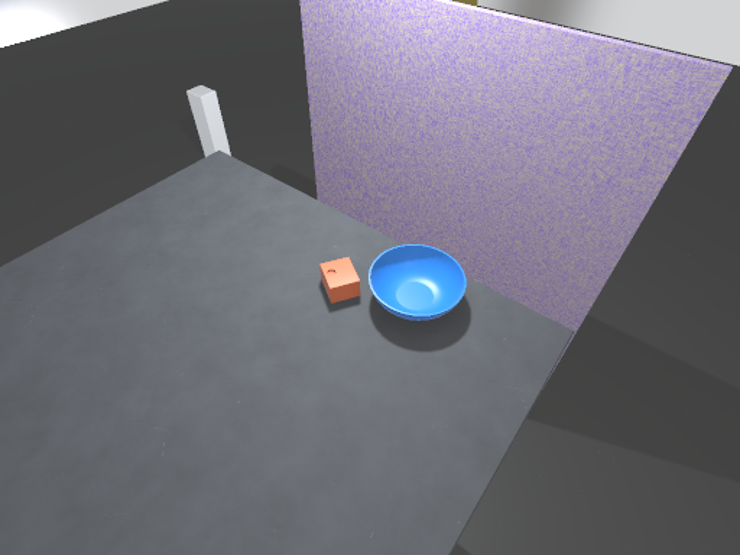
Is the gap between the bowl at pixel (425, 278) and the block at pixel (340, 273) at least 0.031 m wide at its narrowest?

nope

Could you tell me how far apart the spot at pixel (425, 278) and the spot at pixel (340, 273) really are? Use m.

0.161 m

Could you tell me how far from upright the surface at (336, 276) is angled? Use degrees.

86°

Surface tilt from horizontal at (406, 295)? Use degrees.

0°

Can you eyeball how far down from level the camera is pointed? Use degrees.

47°

